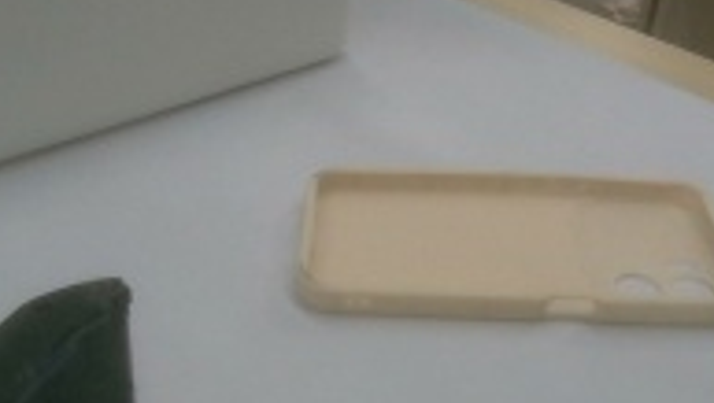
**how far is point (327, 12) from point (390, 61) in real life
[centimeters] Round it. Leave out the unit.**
5

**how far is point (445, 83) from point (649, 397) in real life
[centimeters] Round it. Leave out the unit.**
23

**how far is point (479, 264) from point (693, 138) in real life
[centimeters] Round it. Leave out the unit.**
16

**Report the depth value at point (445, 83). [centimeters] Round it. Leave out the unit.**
44

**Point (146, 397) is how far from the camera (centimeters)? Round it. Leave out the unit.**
25

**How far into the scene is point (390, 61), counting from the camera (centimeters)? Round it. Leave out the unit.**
46

